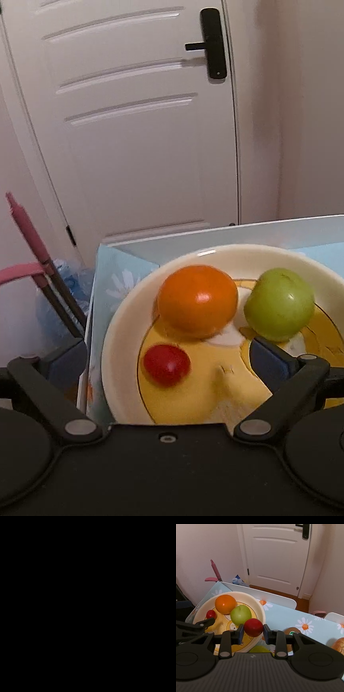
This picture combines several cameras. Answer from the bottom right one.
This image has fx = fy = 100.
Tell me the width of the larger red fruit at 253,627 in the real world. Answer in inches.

~1 in

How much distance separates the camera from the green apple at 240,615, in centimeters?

~22 cm

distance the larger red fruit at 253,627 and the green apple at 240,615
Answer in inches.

~4 in

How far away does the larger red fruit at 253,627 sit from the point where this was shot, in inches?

~5 in

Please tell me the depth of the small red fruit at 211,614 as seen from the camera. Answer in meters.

~0.25 m

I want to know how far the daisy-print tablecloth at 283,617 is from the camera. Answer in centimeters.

~26 cm

